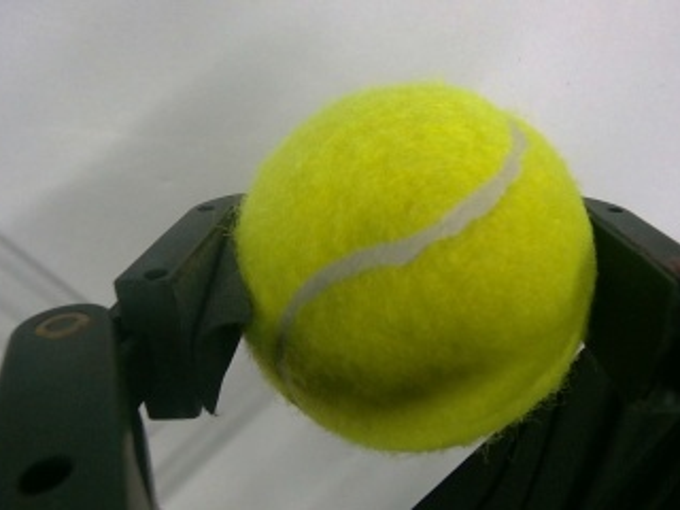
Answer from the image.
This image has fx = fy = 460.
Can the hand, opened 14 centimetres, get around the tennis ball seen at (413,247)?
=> yes
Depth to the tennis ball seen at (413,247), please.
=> Its depth is about 3.0 inches.
